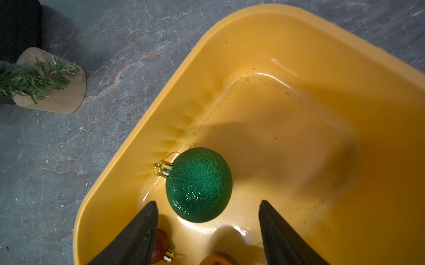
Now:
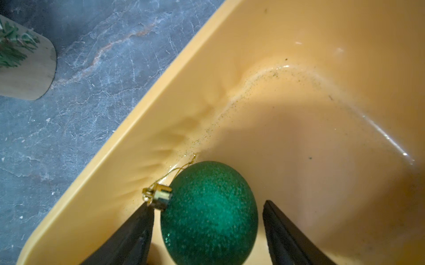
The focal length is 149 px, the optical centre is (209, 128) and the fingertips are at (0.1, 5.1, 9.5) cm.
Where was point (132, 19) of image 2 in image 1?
[142, 47]
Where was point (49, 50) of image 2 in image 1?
[81, 75]
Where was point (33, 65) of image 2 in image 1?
[71, 87]
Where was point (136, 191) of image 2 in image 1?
[150, 174]
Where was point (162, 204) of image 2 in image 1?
[166, 172]
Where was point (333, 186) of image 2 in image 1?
[293, 158]
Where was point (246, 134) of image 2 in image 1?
[229, 125]
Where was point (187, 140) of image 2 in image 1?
[186, 133]
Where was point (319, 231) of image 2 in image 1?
[284, 192]
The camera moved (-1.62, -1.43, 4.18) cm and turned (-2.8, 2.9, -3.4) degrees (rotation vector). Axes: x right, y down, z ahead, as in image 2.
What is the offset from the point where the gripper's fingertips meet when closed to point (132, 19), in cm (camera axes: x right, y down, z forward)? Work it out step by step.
In image 1: (142, 47)
Lens distortion: small
With the camera's turn undone = (142, 47) rotated by (2.8, -2.9, 3.4) degrees = (136, 31)
Shift in y = 31 − 19 = 12 px
Pixels from centre = 31 − 128 = -97 px
Depth = (focal length × move down − pixels from centre × move ahead) ÷ shift = (149 × (-1.43) − (-97) × 4.18) ÷ 12 = (-213.07 − (-405.46)) ÷ 12 = 192.39 ÷ 12 = 16.0 cm
Right of the camera ≈ -8.2 cm
Down from the camera ≈ -10.9 cm
From the fingertips = (right, down, depth) − fingertips = (-8.2, -10.9, 16.0) − (0.1, 5.1, 9.5) = (-8.3, -16.0, 6.5) cm
Between the fingers? no
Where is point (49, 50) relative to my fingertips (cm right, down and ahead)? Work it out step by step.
In image 1: (81, 75)
Lens distortion: small
With the camera's turn undone = (81, 75) rotated by (2.8, -2.9, 3.4) degrees = (68, 56)
Shift in x = 68 − 49 = 19 px
Pixels from centre = 68 − 209 = -141 px
Depth = (focal length × move right − pixels from centre × move ahead) ÷ shift = (149 × (-1.62) − (-141) × 4.18) ÷ 19 = (-241.38 − (-589.38)) ÷ 19 = 348 ÷ 19 = 18.3 cm
Right of the camera ≈ -19.7 cm
Down from the camera ≈ -9.0 cm
From the fingertips = (right, down, depth) − fingertips = (-19.7, -9.0, 18.3) − (0.1, 5.1, 9.5) = (-19.8, -14.1, 8.8) cm
Between the fingers? no
